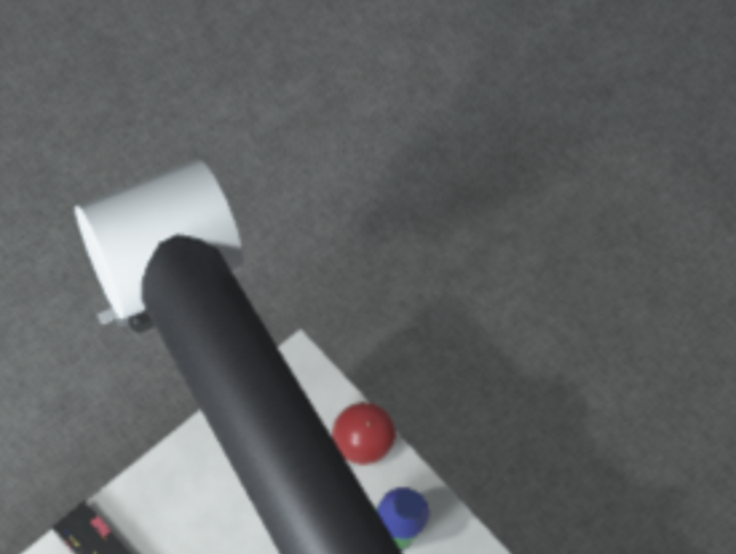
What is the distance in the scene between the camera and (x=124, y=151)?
2.363 meters

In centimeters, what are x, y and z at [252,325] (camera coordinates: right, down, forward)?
(-8.3, 3.5, 97.3)

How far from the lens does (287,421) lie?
0.919 m

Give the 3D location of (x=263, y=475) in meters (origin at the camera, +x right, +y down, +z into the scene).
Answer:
(-0.070, 0.134, 0.904)

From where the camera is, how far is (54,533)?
1461 mm

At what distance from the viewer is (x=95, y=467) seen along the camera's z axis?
6.999 feet

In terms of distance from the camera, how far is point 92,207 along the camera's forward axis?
1.018 meters

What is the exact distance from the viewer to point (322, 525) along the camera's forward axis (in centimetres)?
87.4

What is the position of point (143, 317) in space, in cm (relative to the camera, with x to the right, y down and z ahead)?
(-19.9, 3.5, 117.9)

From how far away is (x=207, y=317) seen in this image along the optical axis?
969mm

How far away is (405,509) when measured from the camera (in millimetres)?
1399

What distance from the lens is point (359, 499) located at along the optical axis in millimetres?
895
